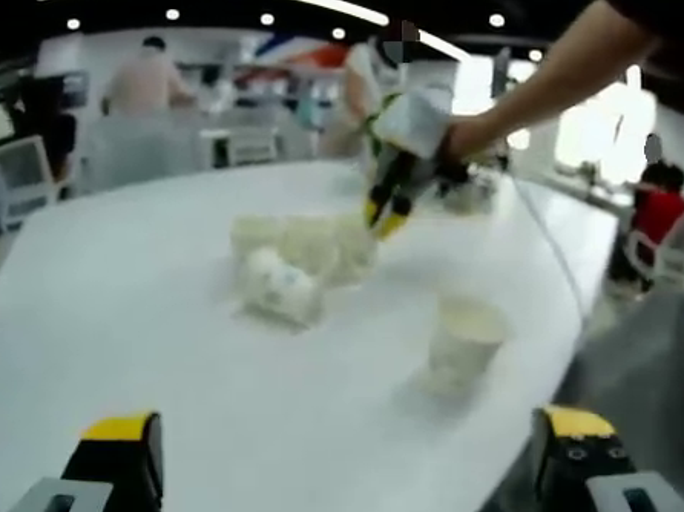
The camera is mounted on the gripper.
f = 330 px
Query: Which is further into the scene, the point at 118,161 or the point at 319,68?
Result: point at 319,68
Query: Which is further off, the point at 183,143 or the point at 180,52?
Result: point at 180,52
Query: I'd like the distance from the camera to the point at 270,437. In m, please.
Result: 0.23
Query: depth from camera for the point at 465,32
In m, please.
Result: 4.13
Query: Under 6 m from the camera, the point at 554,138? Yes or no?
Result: Yes
